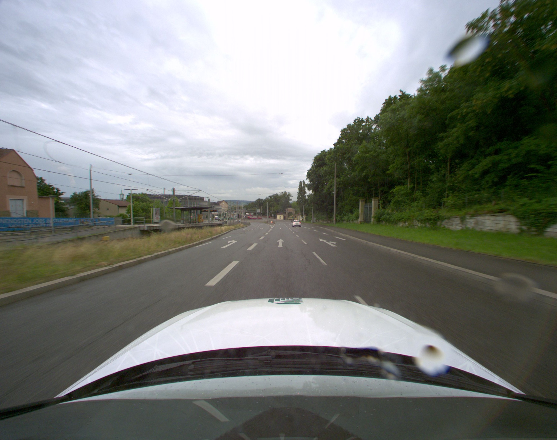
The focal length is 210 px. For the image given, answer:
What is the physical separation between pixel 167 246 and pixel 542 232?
1868 cm

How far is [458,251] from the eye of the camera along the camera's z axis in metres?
8.51

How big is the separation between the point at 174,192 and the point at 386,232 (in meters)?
30.5

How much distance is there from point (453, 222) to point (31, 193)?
204ft

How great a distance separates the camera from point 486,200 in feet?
45.8

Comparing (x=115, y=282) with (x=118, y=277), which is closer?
(x=115, y=282)

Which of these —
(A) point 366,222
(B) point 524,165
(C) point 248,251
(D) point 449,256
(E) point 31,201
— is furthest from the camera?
(E) point 31,201

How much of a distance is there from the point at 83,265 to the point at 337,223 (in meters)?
38.0

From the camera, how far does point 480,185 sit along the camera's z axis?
53.1 feet

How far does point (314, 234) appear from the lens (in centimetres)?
2181

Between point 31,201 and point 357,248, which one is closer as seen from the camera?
point 357,248

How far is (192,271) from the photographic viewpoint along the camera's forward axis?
20.9ft

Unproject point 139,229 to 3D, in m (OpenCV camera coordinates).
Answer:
(-14.66, 1.06, 21.41)

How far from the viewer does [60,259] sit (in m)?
7.16

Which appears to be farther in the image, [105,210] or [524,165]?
[105,210]

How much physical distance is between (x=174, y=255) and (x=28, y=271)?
473 cm

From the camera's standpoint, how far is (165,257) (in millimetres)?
9169

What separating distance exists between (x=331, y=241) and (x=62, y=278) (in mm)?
13447

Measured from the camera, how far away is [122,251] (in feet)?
29.5

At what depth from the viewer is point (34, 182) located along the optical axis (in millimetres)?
38436

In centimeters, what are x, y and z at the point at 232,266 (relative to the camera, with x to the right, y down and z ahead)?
(-170, 162, 714)

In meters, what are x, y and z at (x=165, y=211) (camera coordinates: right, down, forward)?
(-38.67, -2.36, 68.90)

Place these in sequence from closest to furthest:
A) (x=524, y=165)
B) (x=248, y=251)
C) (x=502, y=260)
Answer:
(x=502, y=260) < (x=248, y=251) < (x=524, y=165)
